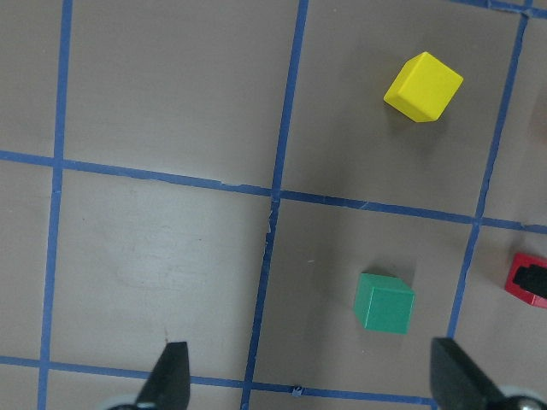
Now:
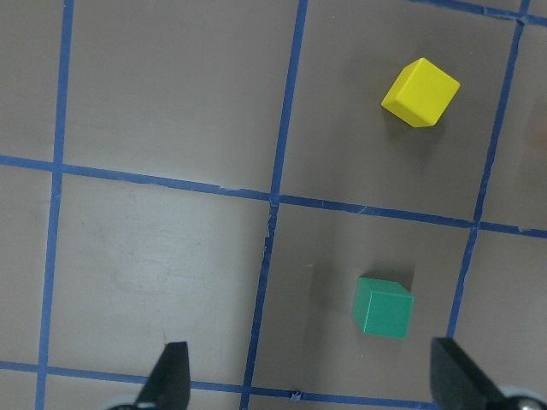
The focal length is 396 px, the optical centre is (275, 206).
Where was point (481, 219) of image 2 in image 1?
[483, 215]
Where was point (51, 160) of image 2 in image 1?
[52, 155]
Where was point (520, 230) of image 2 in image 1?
[523, 225]
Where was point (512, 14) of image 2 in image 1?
[516, 8]
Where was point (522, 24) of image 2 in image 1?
[527, 17]
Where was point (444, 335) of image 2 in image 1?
[445, 333]
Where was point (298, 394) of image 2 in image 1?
[299, 389]
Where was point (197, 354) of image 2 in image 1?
[198, 349]
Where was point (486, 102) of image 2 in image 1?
[490, 96]
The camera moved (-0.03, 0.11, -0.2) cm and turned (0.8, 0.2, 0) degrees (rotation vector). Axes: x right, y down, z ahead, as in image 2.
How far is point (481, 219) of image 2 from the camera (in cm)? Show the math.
Same point in image 1: (483, 215)
Lens distortion: small
Corrected for the turn = (483, 215) rotated by (-0.8, -0.2, 0) degrees = (481, 221)
Parallax in y = 221 − 219 = 2 px, too small to triangulate
Depth ≈ 47.3 cm
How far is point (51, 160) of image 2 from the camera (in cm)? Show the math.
Same point in image 1: (52, 155)
Lens distortion: small
Corrected for the turn = (52, 155) rotated by (-0.8, -0.2, 0) degrees = (51, 161)
Parallax in y = 161 − 160 = 1 px, too small to triangulate
Depth ≈ 42.9 cm
